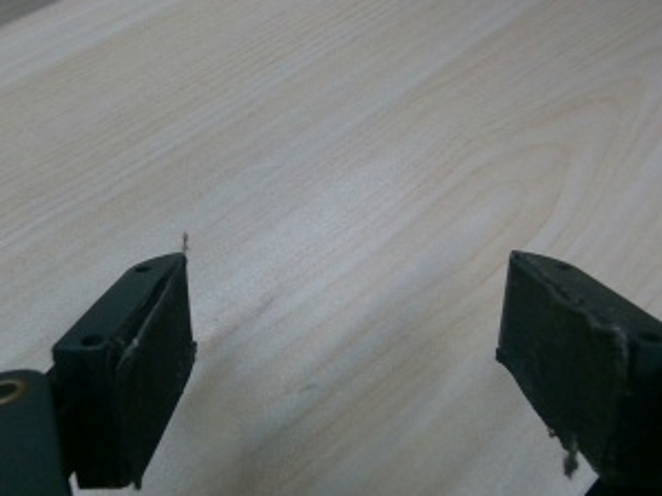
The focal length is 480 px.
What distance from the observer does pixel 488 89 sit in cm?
16.1

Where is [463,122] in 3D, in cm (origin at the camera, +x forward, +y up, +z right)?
(15.5, 4.0, 4.2)

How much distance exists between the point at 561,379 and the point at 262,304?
7.1cm

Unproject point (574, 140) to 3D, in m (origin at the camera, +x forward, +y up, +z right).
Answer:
(0.155, 0.034, 0.077)

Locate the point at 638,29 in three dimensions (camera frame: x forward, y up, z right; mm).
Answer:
(179, 80, 112)

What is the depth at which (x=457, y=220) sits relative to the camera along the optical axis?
0.458 ft

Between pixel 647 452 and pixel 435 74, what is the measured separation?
0.128m

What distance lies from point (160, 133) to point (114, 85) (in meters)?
0.025

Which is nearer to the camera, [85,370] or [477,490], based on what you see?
[85,370]

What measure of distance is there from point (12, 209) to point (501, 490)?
14.5cm

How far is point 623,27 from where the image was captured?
17.9 centimetres

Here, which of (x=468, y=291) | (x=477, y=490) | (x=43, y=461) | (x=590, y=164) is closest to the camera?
(x=43, y=461)

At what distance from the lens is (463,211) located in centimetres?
14.1

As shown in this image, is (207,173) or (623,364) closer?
(623,364)

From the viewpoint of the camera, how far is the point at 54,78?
14.8 centimetres

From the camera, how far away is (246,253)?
130mm

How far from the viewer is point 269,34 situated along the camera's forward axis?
0.536 feet

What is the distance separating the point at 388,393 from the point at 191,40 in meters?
0.128

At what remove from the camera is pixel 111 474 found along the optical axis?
6.5 centimetres

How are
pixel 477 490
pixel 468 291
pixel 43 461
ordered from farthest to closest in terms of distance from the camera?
pixel 468 291 → pixel 477 490 → pixel 43 461

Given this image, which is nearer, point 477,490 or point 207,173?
point 477,490

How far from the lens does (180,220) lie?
13.2 centimetres

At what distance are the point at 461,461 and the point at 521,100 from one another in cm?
11.4
